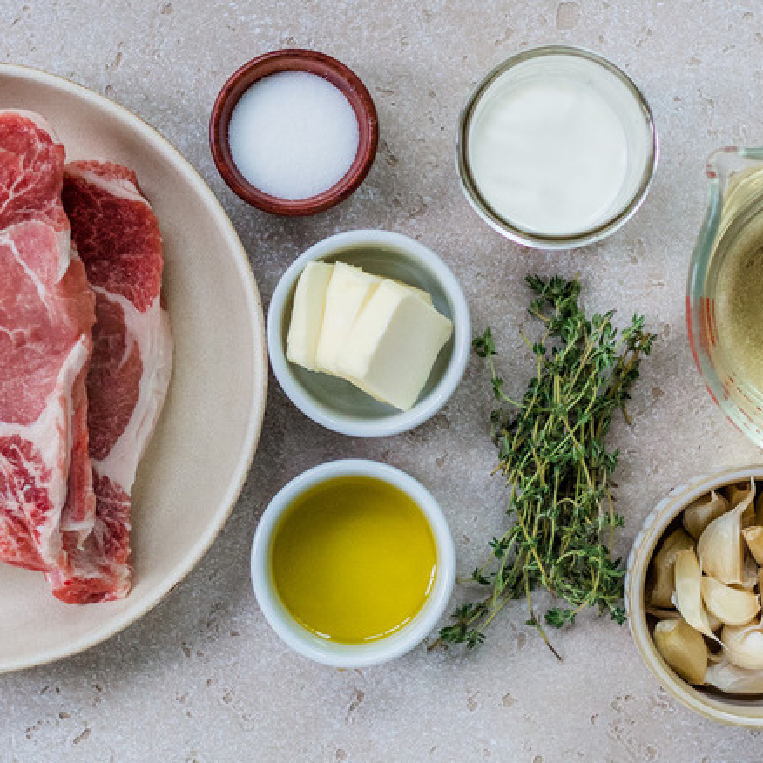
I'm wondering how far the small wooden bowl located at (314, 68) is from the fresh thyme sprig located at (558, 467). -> 180mm
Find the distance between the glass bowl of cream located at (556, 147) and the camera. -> 554mm
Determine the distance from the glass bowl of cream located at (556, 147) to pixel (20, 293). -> 208mm
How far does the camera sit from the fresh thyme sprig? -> 561mm
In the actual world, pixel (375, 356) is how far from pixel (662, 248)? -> 137mm
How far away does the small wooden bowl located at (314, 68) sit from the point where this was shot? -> 559mm
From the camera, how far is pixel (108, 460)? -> 562mm
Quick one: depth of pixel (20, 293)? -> 535mm
